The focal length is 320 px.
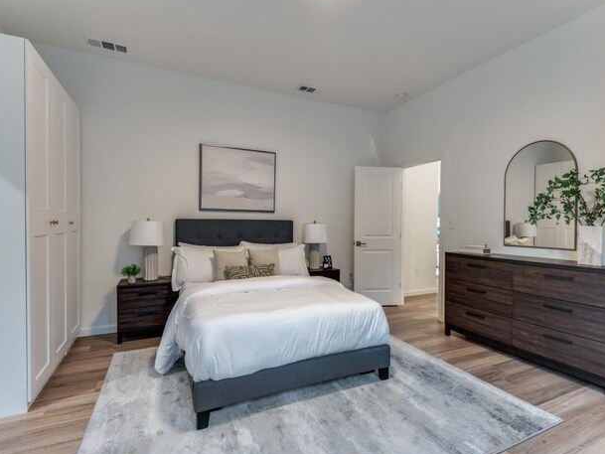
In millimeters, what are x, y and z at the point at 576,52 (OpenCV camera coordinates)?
(2478, -1580, 2901)

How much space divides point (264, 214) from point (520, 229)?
3020 mm

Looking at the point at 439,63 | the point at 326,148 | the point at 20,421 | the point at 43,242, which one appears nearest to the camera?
the point at 20,421

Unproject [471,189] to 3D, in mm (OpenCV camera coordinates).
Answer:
(2057, -459, 3878)

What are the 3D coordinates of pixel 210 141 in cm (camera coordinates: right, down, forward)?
(-120, -111, 409)

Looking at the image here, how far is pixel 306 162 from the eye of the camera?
4.72 metres

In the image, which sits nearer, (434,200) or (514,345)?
(514,345)

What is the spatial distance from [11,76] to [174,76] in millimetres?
2109

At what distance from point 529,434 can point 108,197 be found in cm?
429

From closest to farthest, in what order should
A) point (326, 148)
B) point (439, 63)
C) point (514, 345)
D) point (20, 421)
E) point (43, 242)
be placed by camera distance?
point (20, 421) → point (43, 242) → point (514, 345) → point (439, 63) → point (326, 148)

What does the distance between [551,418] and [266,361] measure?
1.91 m

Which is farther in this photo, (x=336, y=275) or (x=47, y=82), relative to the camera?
(x=336, y=275)

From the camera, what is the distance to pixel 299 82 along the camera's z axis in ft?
13.7

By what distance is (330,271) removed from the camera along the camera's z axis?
14.1 ft

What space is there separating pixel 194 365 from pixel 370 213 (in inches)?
141

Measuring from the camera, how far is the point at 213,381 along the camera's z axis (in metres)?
1.94

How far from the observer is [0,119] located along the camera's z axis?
2005 mm

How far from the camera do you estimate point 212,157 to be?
4077 millimetres

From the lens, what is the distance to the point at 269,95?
4.45 m

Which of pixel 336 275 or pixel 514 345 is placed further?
pixel 336 275

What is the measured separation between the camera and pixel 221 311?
2.17 meters

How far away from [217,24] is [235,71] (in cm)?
93

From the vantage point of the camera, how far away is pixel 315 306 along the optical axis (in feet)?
7.69
